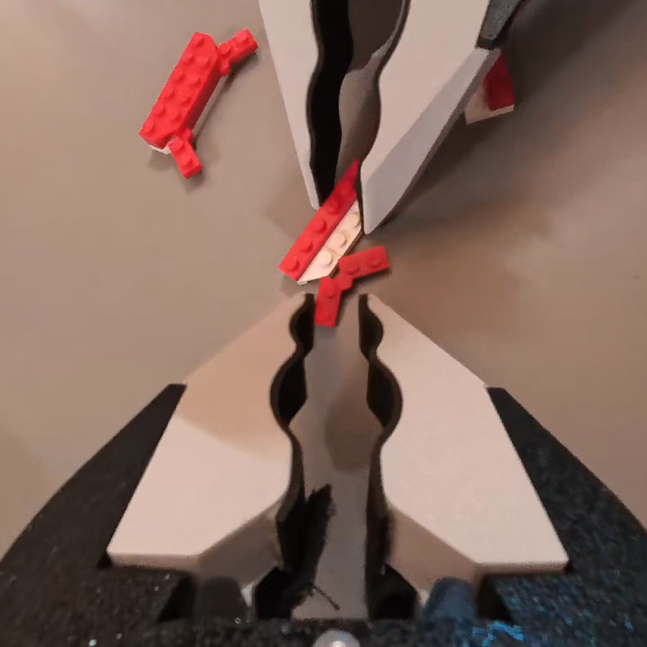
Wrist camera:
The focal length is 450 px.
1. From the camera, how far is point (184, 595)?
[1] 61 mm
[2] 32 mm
[1] 61 mm
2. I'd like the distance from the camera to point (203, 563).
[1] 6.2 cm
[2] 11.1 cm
[1] 6.2 cm
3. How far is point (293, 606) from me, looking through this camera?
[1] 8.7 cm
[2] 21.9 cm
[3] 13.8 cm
[3] 13.8 cm
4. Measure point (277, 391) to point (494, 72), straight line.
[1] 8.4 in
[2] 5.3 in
[2] 5.3 in
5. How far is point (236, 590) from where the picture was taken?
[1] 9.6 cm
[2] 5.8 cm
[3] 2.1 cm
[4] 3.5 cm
[2] 5.8 cm
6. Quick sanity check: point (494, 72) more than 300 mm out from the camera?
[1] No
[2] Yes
[1] No
